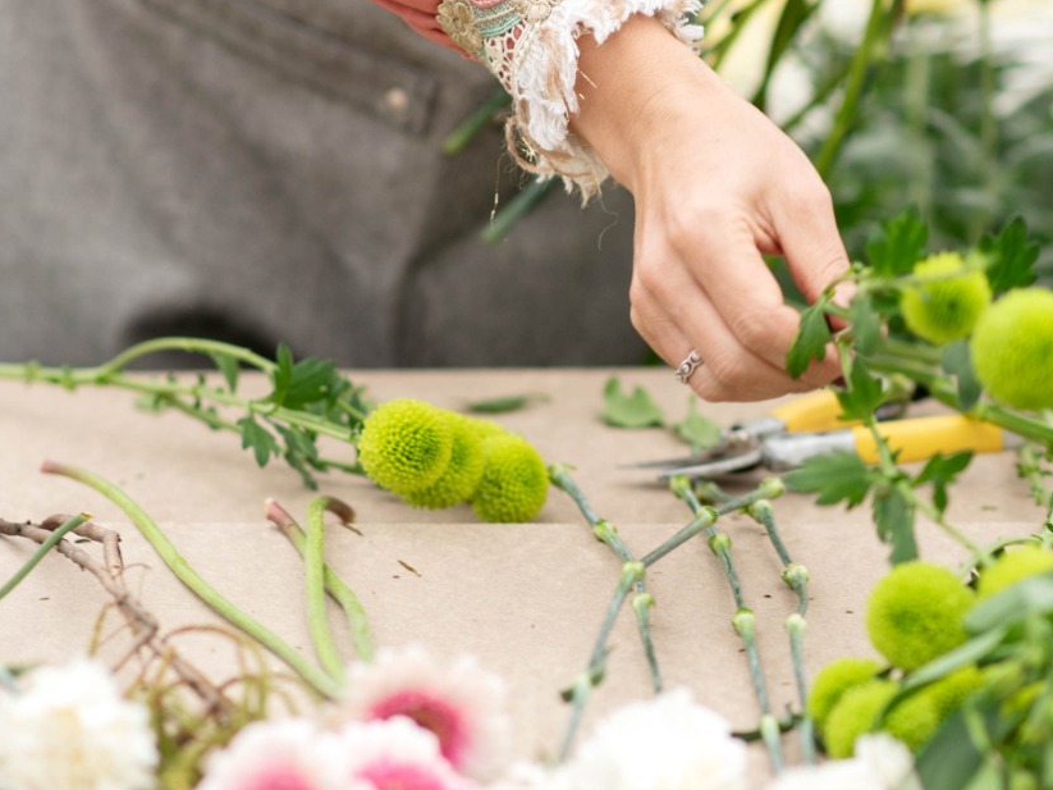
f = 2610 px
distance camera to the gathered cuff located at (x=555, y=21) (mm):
1068
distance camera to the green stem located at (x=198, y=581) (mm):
1018
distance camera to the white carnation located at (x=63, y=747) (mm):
852
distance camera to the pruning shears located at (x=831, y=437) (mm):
1202
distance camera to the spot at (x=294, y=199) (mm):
1562
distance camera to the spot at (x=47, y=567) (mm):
1053
